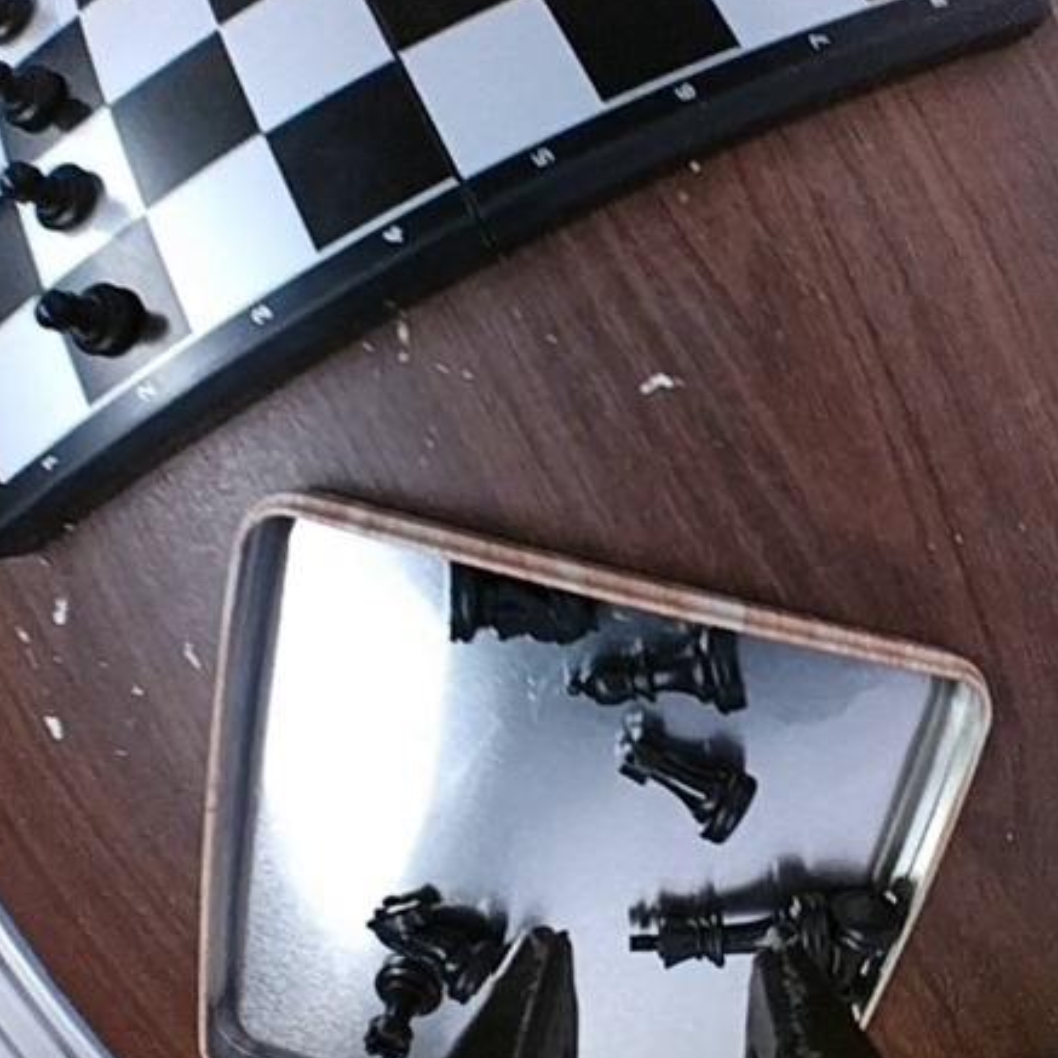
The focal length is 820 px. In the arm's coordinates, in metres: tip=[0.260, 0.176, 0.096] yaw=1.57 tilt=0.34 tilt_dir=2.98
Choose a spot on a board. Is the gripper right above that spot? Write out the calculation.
Board: at (320, 129)
Going straight down, the gripper lands at: (636, 755)
Error right in the picture ~ -0.063 m
Error up in the picture ~ 0.131 m
Picture right, in the arm's axes = (cos(yaw), sin(yaw)) = (cos(1.57), sin(1.57)) = (0.001, 1.000)
Picture up, in the arm's axes = (-sin(yaw), cos(yaw)) = (-1.000, 0.001)
Move = error right * picture right + error up * picture up = -0.063 * (0.001, 1.000) + 0.131 * (-1.000, 0.001) = (-0.131, -0.063) m
Goal = tip + move = (0.260, 0.176) + (-0.131, -0.063) = (0.129, 0.113) m
Distance to move = sqrt((-0.131)**2 + (-0.063)**2) = 0.145 m
Lined up (within 0.02 m)? 0.145 >= 0.02, so no
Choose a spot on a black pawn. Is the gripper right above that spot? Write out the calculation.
Black pawn: at (66, 194)
Going straight down, the gripper lands at: (636, 755)
Error right in the picture ~ -0.123 m
Error up in the picture ~ 0.124 m
Picture right, in the arm's axes = (cos(yaw), sin(yaw)) = (cos(1.57), sin(1.57)) = (0.001, 1.000)
Picture up, in the arm's axes = (-sin(yaw), cos(yaw)) = (-1.000, 0.001)
Move = error right * picture right + error up * picture up = -0.123 * (0.001, 1.000) + 0.124 * (-1.000, 0.001) = (-0.124, -0.123) m
Goal = tip + move = (0.260, 0.176) + (-0.124, -0.123) = (0.136, 0.053) m
Distance to move = sqrt((-0.124)**2 + (-0.123)**2) = 0.175 m
Lined up (within 0.02 m)? 0.175 >= 0.02, so no
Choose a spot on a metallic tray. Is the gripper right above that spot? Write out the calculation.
Metallic tray: at (388, 759)
Going straight down, the gripper lands at: (636, 755)
Error right in the picture ~ -0.056 m
Error up in the picture ~ -0.006 m
Picture right, in the arm's axes = (cos(yaw), sin(yaw)) = (cos(1.57), sin(1.57)) = (0.001, 1.000)
Picture up, in the arm's axes = (-sin(yaw), cos(yaw)) = (-1.000, 0.001)
Move = error right * picture right + error up * picture up = -0.056 * (0.001, 1.000) + (-0.006) * (-1.000, 0.001) = (0.006, -0.056) m
Goal = tip + move = (0.260, 0.176) + (0.006, -0.056) = (0.266, 0.120) m
Distance to move = sqrt(0.006**2 + (-0.056)**2) = 0.056 m
Lined up (within 0.02 m)? 0.056 >= 0.02, so no
